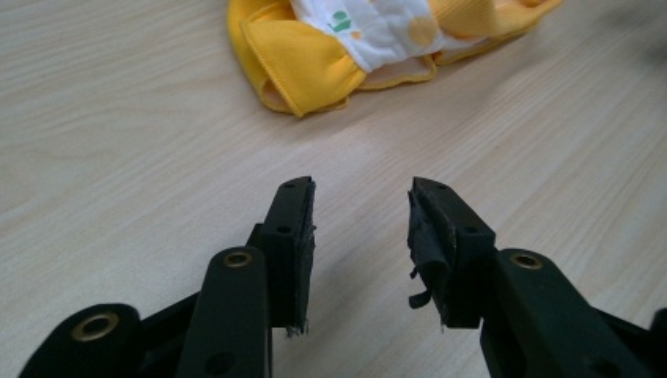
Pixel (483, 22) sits 17.6 centimetres from the camera.
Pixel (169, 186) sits 14.0 centimetres from the camera.
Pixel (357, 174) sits 15.4 centimetres from the camera.
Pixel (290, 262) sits 7.3 centimetres from the camera.
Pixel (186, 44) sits 18.4 centimetres from the camera.
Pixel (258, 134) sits 15.9 centimetres from the camera.
